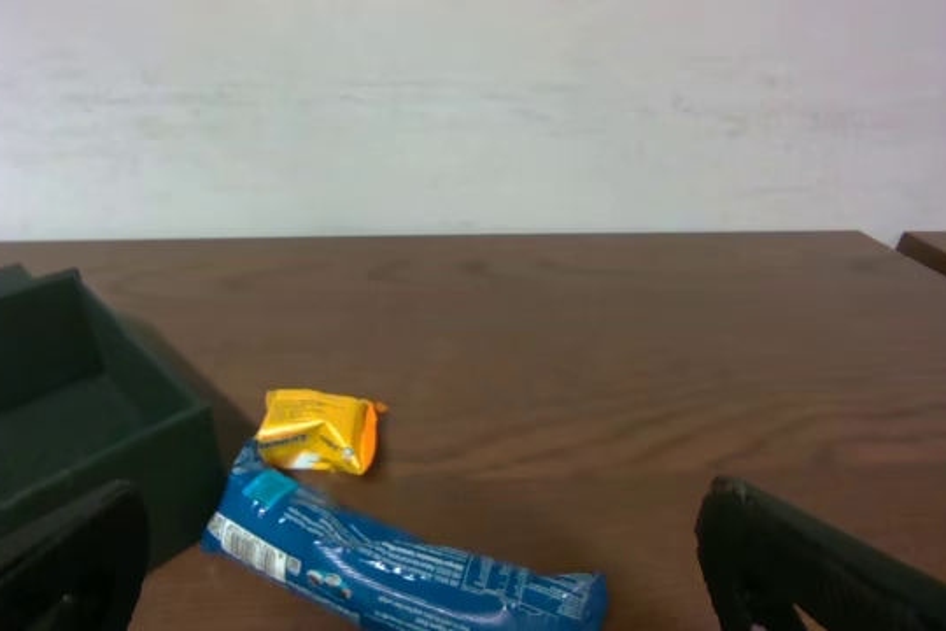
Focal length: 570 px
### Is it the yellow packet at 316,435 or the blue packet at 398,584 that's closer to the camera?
the blue packet

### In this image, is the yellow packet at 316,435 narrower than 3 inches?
yep

